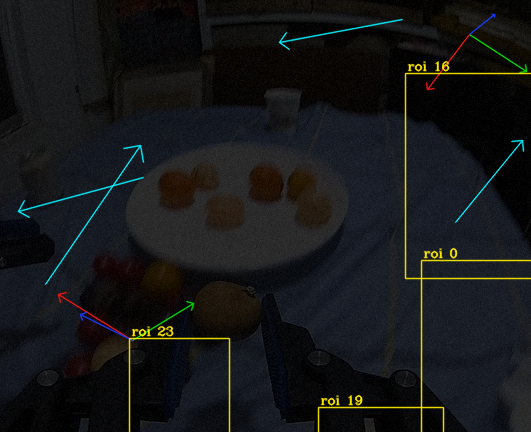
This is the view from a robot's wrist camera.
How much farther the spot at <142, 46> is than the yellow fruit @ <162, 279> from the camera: one hundred twenty-two centimetres.
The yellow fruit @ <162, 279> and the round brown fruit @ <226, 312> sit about fifteen centimetres from each other.
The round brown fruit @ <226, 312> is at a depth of eleven centimetres.
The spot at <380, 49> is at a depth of one hundred twenty centimetres.
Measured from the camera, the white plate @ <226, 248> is thirty centimetres away.
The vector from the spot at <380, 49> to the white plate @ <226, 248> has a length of one hundred forty centimetres.
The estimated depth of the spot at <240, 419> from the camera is sixteen centimetres.
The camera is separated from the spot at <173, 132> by sixty-two centimetres.
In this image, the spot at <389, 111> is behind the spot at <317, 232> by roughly ninety-one centimetres.
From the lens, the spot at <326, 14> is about one hundred twelve centimetres away.
